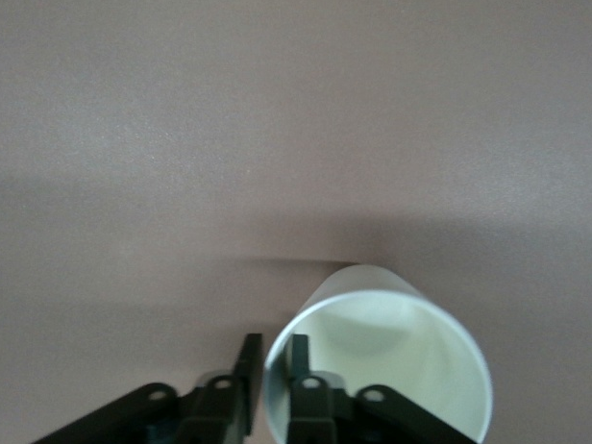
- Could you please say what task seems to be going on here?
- The gripper seems to be grasping a cup by its rim.
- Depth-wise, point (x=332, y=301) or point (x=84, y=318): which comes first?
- point (x=332, y=301)
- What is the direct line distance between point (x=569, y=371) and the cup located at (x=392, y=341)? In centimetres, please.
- about 11.4 centimeters
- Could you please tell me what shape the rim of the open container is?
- Round, like a circle
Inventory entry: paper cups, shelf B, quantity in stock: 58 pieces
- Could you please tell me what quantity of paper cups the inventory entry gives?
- The entry gives a quantity of 58 pieces.
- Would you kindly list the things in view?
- A white cup, black gripper fingers and a plain greyish surface
